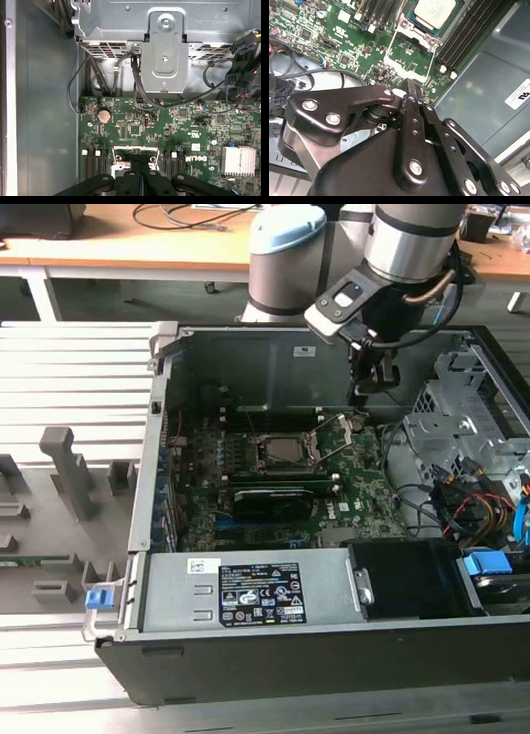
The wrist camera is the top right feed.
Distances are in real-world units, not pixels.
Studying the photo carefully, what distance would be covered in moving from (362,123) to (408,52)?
0.538 feet

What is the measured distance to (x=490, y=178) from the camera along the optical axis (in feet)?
0.277

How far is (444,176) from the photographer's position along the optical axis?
73 millimetres

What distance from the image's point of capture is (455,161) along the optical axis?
0.249 feet

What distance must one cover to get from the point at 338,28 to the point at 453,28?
15.9cm

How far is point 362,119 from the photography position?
0.358 ft

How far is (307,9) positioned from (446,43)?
7.62 inches

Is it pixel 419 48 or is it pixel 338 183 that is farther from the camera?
pixel 419 48

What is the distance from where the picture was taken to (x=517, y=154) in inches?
5.52

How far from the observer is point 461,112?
221 mm

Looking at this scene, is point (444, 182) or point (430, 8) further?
point (430, 8)

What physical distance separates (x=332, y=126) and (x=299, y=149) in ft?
0.058

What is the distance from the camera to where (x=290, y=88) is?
0.199m

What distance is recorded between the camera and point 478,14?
0.724 feet

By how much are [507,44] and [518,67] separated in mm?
43

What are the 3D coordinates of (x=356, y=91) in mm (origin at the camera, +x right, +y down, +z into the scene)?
(-26, -4, 97)

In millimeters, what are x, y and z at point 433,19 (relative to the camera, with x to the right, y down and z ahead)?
(46, -103, 214)

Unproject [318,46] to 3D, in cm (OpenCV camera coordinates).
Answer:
(-11.5, -7.2, 22.9)

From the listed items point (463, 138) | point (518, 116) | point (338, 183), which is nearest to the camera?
point (338, 183)

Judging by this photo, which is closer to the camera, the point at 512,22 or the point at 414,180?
the point at 414,180

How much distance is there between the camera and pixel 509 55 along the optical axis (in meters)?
0.190

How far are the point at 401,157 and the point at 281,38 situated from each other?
0.249 metres

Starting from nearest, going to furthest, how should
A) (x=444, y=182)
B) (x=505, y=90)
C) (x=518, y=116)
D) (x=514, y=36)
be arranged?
(x=444, y=182)
(x=518, y=116)
(x=505, y=90)
(x=514, y=36)
